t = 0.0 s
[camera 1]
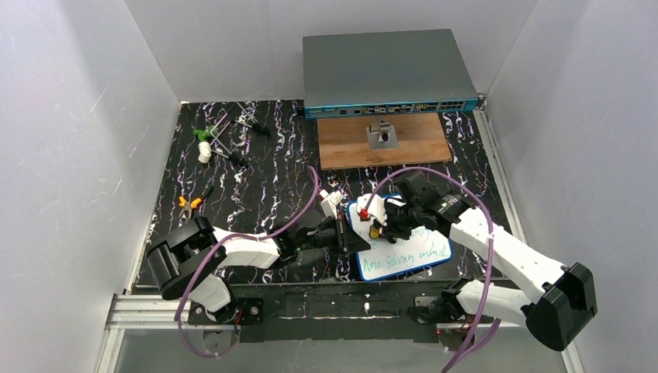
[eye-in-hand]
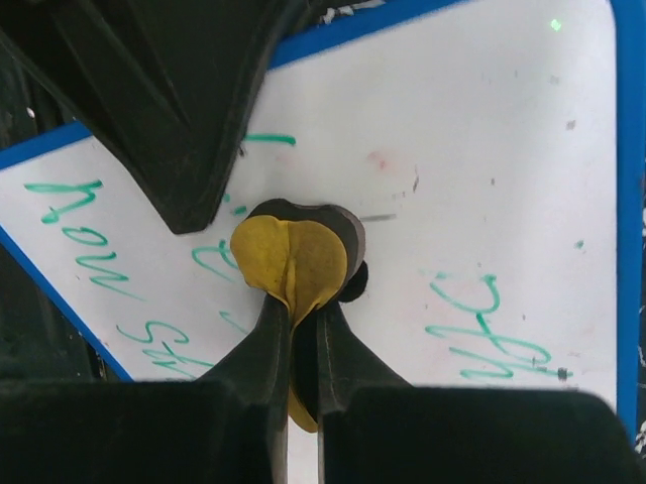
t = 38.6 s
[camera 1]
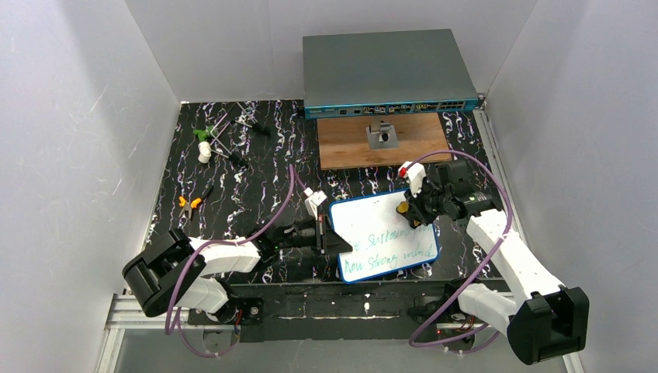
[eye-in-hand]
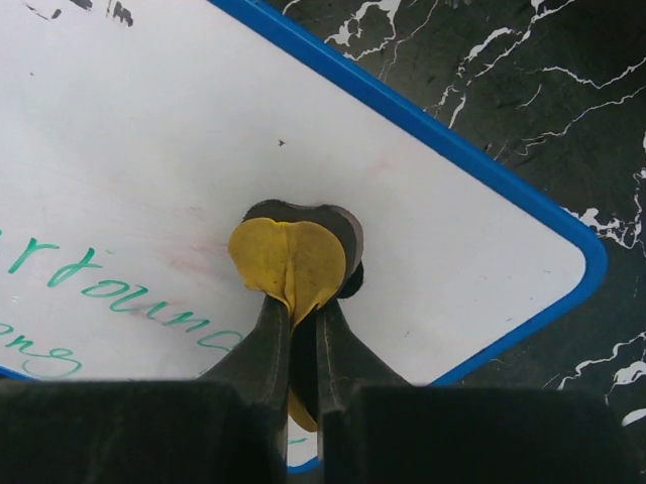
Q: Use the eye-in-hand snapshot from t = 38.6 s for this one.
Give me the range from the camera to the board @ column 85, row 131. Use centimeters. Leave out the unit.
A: 12.0
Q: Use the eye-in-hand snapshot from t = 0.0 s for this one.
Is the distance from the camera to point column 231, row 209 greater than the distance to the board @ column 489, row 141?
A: yes
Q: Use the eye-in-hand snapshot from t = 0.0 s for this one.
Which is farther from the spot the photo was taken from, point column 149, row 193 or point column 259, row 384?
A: point column 149, row 193
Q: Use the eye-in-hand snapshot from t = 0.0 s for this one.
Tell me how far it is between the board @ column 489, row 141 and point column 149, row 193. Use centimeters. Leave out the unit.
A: 9.6
